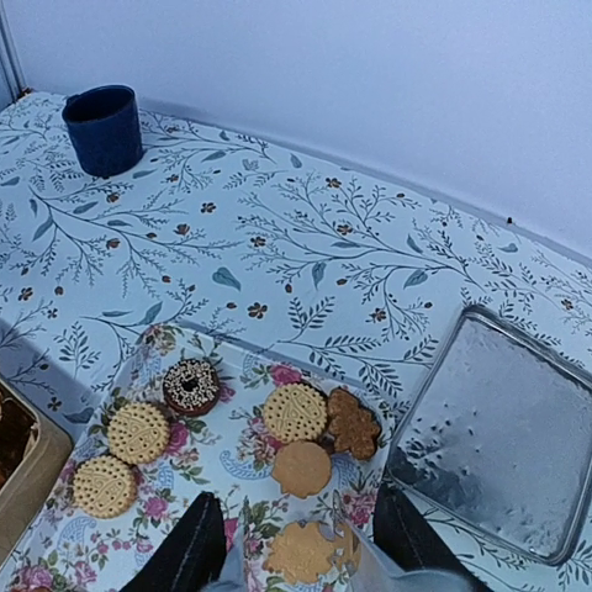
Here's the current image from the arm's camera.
- I want to add a text label beside the ridged yellow-brown cookie @ 137,426 on its side facing the gripper. Should it go to the right or left of the ridged yellow-brown cookie @ 137,426?
- Right
- For someone being photographed and looking back at this camera, is the ridged yellow-brown cookie @ 137,426 on their right or left?
- Right
